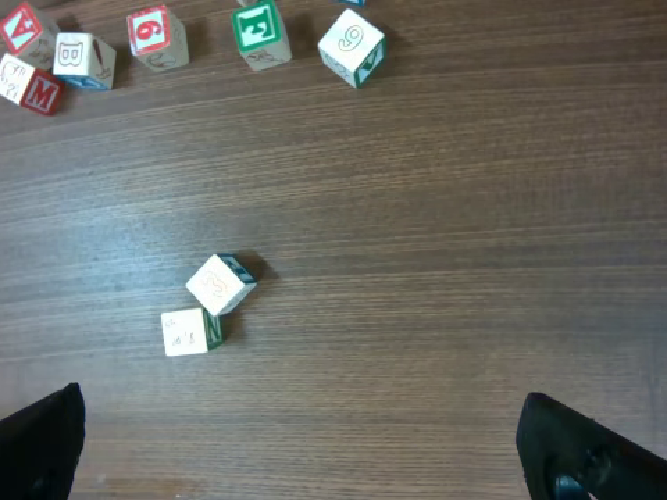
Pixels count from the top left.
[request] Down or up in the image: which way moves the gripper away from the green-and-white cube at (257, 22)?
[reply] Down.
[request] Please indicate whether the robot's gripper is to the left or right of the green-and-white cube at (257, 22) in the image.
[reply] Right.
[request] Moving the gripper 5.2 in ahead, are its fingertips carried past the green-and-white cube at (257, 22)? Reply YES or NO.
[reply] NO.
